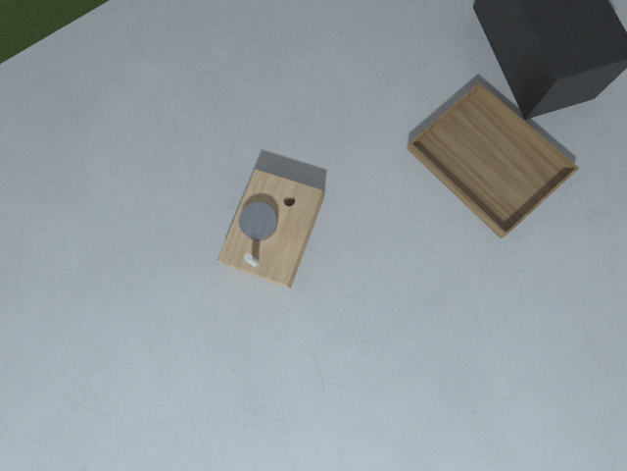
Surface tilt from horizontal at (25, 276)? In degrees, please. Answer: 0
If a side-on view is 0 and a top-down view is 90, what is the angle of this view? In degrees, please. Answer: 76
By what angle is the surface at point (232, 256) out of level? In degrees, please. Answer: 0
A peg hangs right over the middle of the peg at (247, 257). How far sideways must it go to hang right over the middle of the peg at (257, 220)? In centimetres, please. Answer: 2.8
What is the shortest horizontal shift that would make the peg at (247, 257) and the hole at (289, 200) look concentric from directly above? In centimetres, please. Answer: 4.9
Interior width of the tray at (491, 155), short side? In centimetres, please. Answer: 6.8
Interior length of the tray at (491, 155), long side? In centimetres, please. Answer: 9.0
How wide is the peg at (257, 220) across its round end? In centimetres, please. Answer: 2.6
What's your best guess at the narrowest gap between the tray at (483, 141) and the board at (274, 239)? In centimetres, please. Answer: 7.2
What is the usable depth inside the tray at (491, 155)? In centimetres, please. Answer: 0.8
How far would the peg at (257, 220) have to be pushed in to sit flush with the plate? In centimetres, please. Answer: 0.7
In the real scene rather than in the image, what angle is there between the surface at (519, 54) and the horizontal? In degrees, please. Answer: 90
